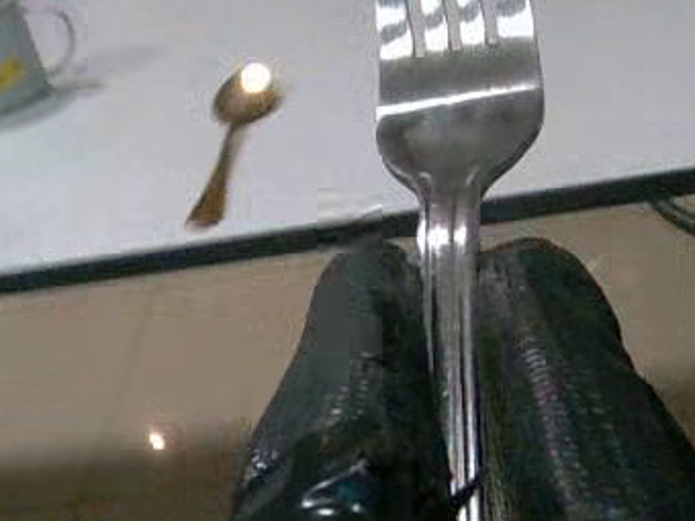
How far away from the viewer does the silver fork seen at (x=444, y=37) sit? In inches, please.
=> Maybe 4.9 inches.
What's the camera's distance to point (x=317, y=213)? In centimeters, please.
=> It's roughly 43.6 centimeters from the lens.
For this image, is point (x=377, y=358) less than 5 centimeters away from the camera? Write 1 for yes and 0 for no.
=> 0
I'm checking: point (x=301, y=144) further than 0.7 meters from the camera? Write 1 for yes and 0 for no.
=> 0
